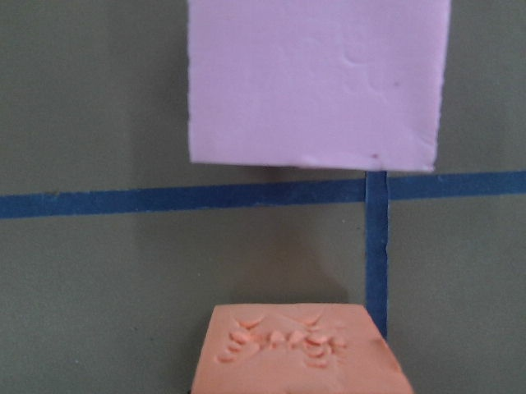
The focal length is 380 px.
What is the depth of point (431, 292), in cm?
16.7
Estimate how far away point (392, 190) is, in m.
0.158
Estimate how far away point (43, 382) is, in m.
0.170
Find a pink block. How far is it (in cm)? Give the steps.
Position in the image: (316, 81)
Endpoints: (189, 85), (441, 85)
Apparent size = 441 - 189 = 252 px
Physical size: about 6.1 cm
Distance = focal length * physical size / apparent size = 380 * 6.1 / 252 = 9.2 cm
